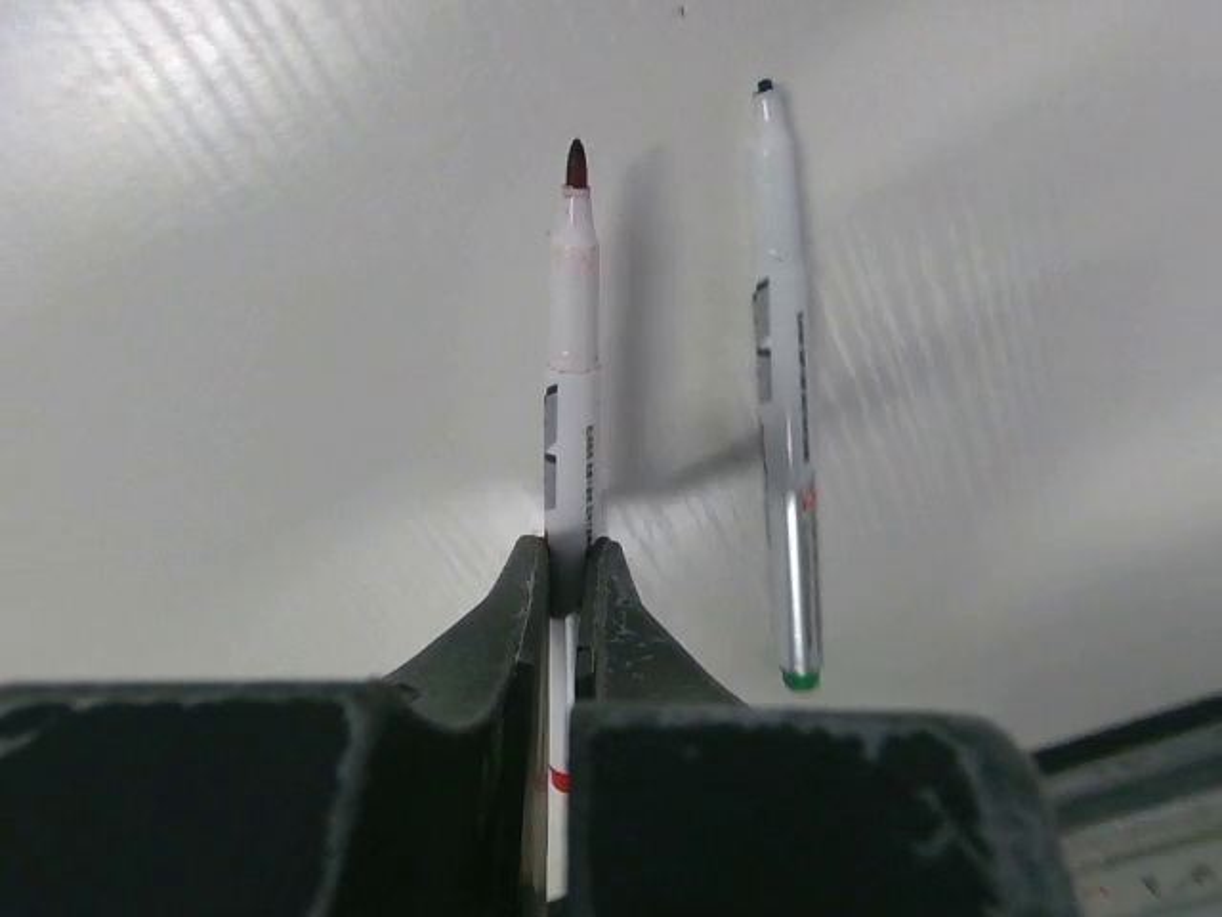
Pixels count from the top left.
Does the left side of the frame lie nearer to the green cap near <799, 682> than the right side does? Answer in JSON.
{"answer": "no"}
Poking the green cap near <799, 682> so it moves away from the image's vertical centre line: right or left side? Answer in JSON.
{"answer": "left"}
